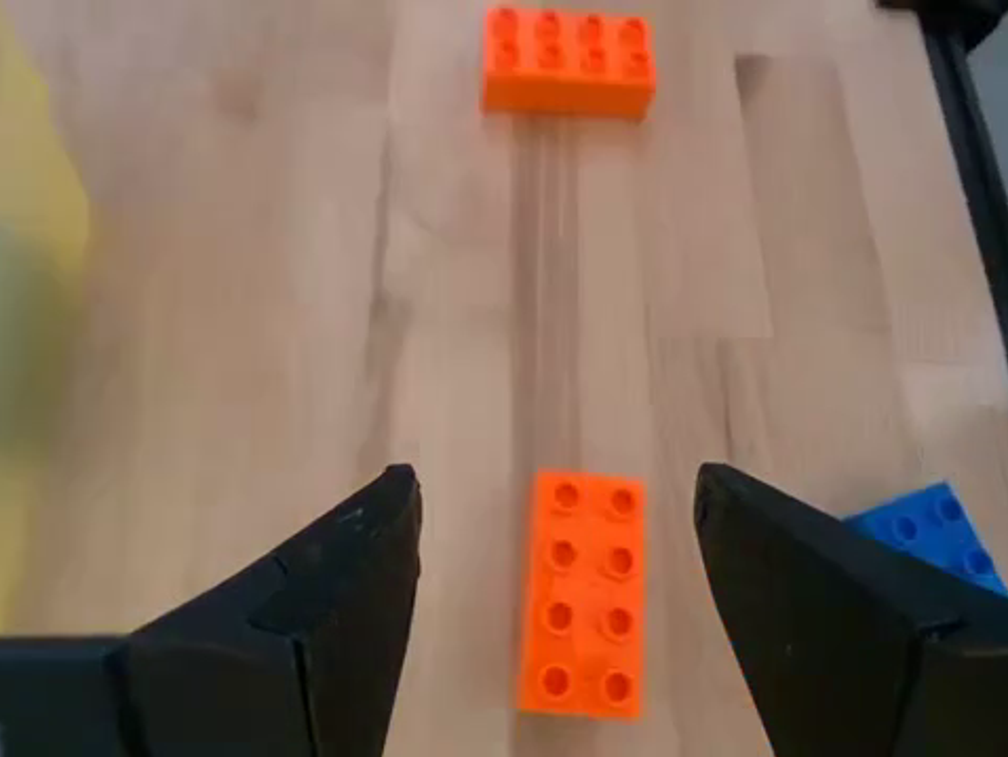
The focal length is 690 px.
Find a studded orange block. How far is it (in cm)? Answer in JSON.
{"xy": [583, 591], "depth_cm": 17.9}
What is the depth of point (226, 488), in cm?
19.7
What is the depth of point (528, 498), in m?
0.207
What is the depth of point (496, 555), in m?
0.200
